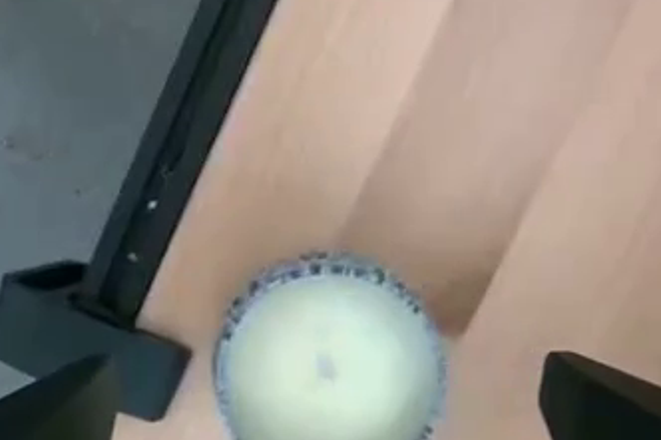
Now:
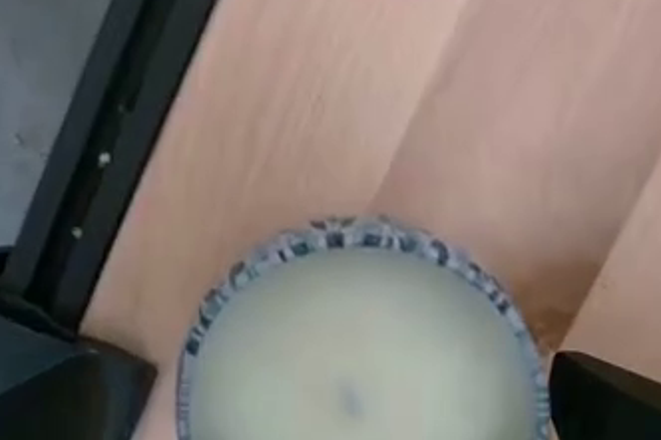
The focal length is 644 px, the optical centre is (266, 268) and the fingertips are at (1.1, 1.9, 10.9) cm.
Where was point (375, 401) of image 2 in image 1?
[342, 370]
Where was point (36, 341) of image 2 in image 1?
[105, 332]
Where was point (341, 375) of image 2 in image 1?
[321, 355]
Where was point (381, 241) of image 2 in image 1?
[343, 270]
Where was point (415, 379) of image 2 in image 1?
[366, 355]
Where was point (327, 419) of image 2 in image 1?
[312, 382]
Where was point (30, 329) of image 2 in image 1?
[102, 323]
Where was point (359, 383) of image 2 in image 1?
[332, 360]
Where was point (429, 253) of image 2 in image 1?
[371, 278]
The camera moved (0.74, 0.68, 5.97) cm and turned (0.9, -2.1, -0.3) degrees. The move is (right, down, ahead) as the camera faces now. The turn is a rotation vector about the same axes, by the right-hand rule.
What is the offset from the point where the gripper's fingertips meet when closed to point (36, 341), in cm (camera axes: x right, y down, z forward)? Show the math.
In image 1: (105, 332)
Lens distortion: small
Without the rotation = (105, 332) rotated by (-0.9, 2.1, 0.3) degrees = (129, 341)
Shift in x = 129 - 36 = 93 px
Pixels from centre = 129 - 266 = -137 px
Depth = (focal length · move right - pixels from centre · move ahead) / shift = (644 · 0.74 - (-137) · 5.97) / 93 = (476.56 - (-817.89)) / 93 = 1294.45 / 93 = 13.9 cm
Right of the camera = (x - centre x) · depth / focal length = (36 - 266) · 13.9 / 644 = -5.0 cm
Down from the camera = (y - centre y) · depth / focal length = (341 - 268) · 13.9 / 644 = 1.6 cm
From the fingertips = (right, down, depth) - fingertips = (-5.0, 1.6, 13.9) - (1.1, 1.9, 10.9) = (-6.1, -0.3, 3.0) cm
Is that point where the fingertips would close? no
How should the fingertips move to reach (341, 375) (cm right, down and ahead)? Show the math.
In image 1: (321, 355)
Lens distortion: small
Without the rotation = (321, 355) rotated by (-0.9, 2.1, 0.3) degrees = (345, 366)
Shift in y = 366 - 375 = -9 px, too small to triangulate
Estimated depth ≈ 10.4 cm
Right of the camera = (x - centre x) · depth / focal length = (341 - 266) · 10.4 / 644 = 1.2 cm
Down from the camera = (y - centre y) · depth / focal length = (375 - 268) · 10.4 / 644 = 1.7 cm
From the fingertips = (right, down, depth) - fingertips = (1.2, 1.7, 10.4) - (1.1, 1.9, 10.9) = (0.1, -0.2, -0.5) cm
Is that point where the fingertips would close? yes
